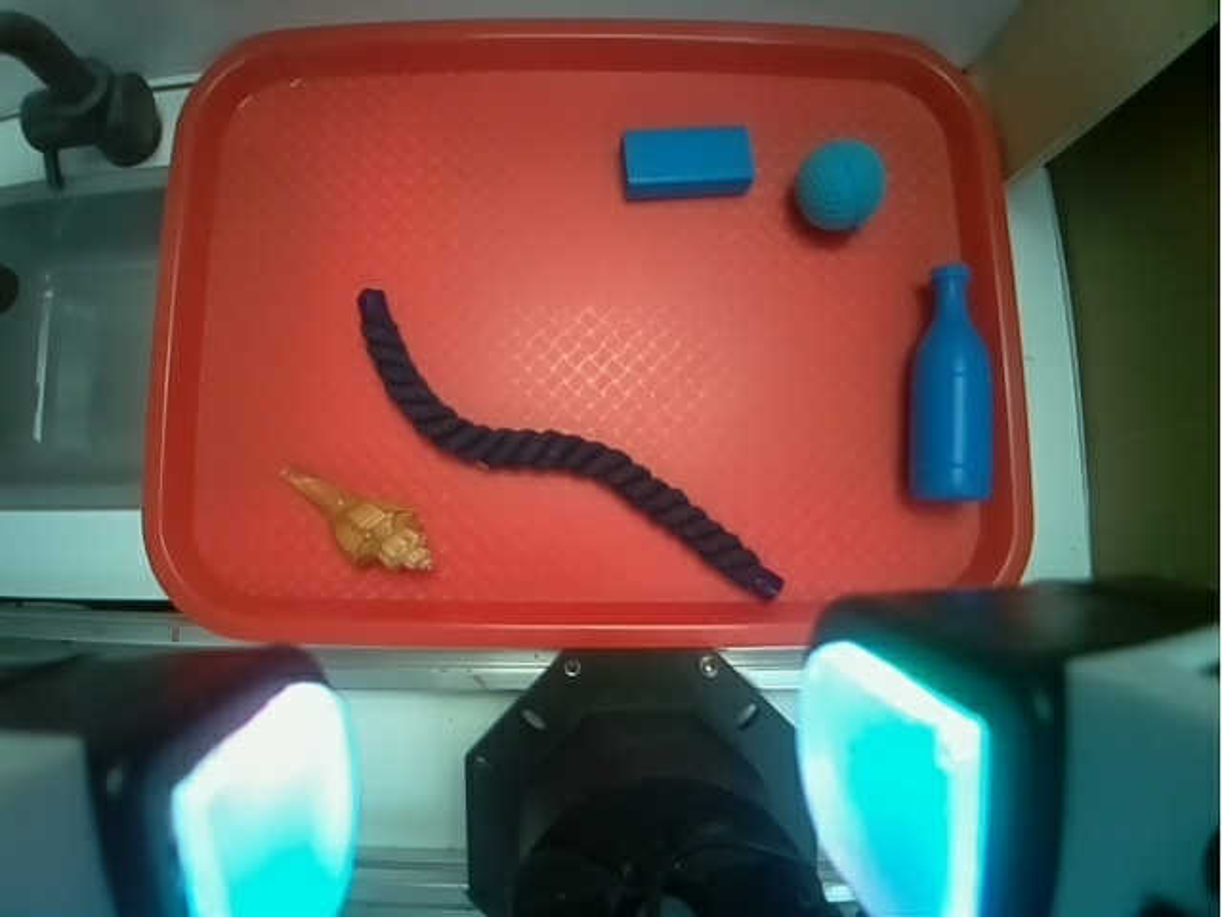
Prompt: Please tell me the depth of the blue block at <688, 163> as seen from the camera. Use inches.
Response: 11.4 inches

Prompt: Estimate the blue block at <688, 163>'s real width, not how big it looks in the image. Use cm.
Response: 3.2 centimetres

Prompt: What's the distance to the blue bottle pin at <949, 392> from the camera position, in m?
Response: 0.275 metres

